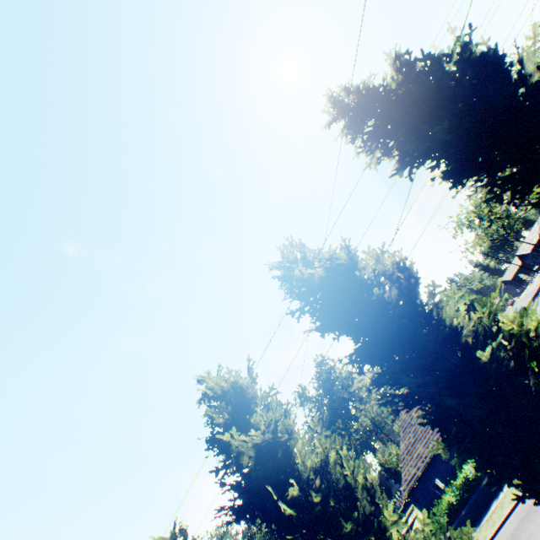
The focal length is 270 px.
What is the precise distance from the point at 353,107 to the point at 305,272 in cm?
571

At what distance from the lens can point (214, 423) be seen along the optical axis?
8.95m

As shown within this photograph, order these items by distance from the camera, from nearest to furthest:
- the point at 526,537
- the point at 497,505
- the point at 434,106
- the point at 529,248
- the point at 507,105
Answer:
the point at 507,105, the point at 434,106, the point at 526,537, the point at 497,505, the point at 529,248

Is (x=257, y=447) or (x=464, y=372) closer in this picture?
(x=464, y=372)

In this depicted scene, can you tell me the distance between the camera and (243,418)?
28.8ft

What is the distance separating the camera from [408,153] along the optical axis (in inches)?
327

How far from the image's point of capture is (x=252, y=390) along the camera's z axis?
30.8 feet

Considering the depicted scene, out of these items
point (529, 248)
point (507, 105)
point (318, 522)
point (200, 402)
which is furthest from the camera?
point (529, 248)

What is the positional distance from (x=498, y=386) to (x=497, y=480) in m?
1.61

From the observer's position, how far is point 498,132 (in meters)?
6.29

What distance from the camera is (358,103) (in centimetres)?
919

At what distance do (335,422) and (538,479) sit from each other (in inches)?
3067

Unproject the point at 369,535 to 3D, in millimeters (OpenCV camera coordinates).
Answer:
(2197, 5832, 5934)

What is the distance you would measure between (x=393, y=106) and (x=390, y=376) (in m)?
7.19

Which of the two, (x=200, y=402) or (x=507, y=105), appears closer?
(x=507, y=105)

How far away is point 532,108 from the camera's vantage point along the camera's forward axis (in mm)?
5977

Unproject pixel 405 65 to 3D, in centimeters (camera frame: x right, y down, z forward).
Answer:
(378, -571, 754)

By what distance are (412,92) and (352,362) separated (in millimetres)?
7598

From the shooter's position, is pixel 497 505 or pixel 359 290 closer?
pixel 359 290

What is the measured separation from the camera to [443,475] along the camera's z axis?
2139 centimetres

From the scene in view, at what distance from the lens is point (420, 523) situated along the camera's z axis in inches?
251

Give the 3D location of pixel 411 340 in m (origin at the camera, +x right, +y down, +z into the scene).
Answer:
(3.28, 1.64, 6.27)

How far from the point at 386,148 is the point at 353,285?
443cm
